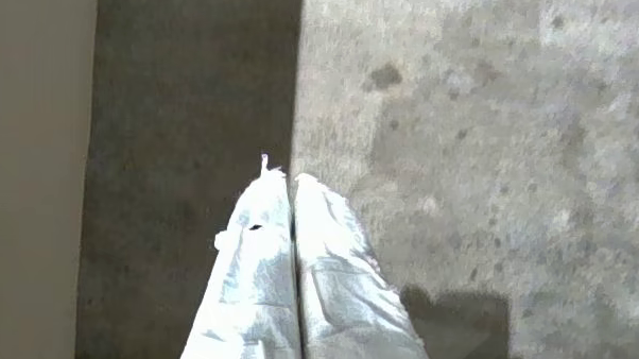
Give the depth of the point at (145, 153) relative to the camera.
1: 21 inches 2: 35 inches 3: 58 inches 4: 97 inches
1: 21 inches
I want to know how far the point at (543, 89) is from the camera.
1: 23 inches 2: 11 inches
1: 23 inches
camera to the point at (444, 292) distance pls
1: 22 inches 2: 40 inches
1: 22 inches
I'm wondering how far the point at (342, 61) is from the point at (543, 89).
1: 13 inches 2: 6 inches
2: 6 inches
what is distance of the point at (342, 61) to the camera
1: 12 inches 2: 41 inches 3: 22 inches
3: 22 inches
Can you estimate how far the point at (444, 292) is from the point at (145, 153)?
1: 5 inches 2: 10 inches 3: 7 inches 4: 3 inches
2: 10 inches
